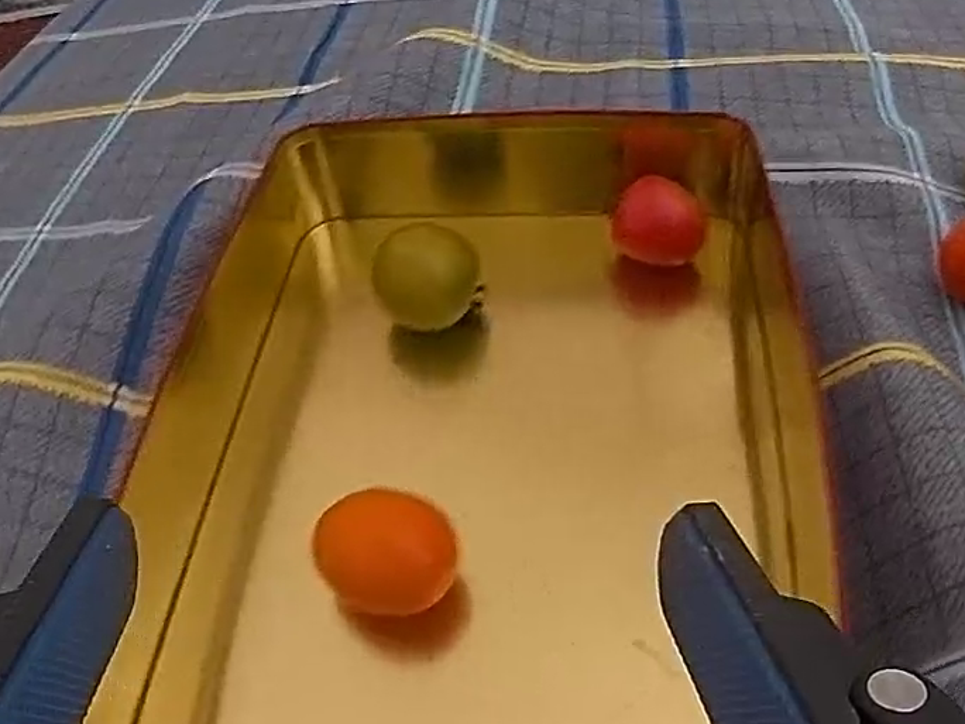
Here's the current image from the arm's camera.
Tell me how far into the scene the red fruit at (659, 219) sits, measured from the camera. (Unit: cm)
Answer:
Roughly 29.8 centimetres.
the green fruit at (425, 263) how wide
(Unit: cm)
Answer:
I'd say 3.6 centimetres.
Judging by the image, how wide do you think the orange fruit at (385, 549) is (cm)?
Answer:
Around 3.7 centimetres, I'd say.
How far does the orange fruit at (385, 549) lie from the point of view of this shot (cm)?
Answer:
Maybe 21.2 centimetres.
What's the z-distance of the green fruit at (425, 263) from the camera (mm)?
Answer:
Approximately 286 millimetres.
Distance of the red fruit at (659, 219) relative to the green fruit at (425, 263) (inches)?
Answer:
~3.4 inches
